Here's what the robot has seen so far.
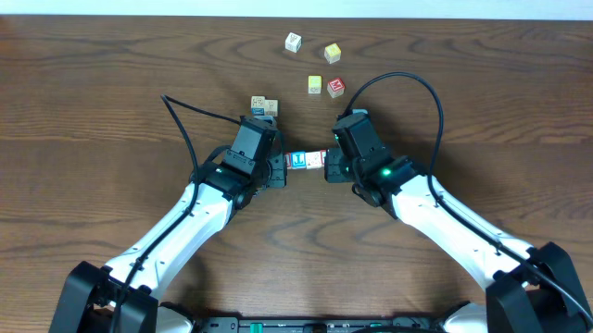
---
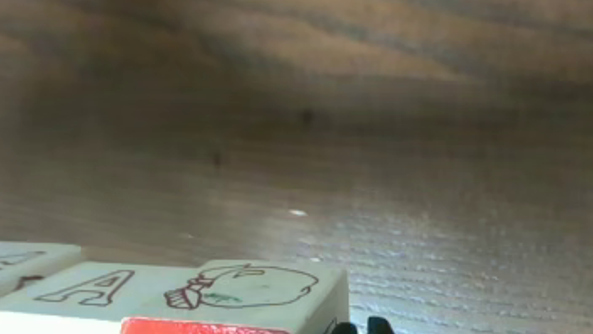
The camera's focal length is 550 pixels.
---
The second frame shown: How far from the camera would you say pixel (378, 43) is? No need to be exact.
Around 19 centimeters.

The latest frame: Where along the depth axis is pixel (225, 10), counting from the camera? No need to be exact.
Around 21 centimeters.

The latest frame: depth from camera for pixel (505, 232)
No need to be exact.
Around 17 centimeters.

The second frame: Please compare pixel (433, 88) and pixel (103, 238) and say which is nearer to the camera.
Pixel (433, 88).

